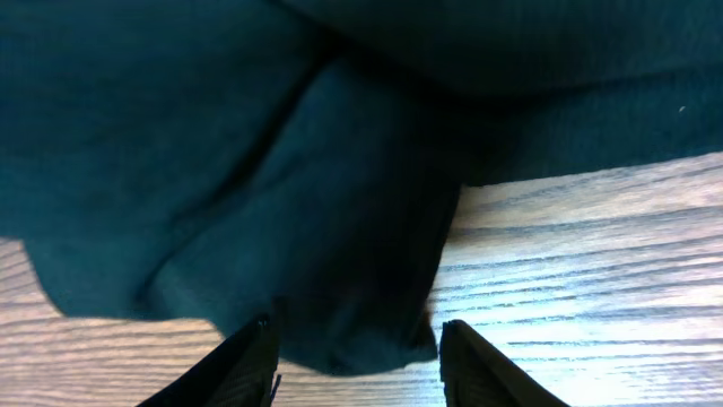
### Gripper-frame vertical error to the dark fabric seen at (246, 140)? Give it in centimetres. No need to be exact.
The gripper should go 4 centimetres up.

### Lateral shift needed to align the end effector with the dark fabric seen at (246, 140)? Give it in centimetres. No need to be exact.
Roughly 3 centimetres to the left.

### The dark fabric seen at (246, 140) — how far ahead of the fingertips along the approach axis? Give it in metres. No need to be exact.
0.04 metres forward.

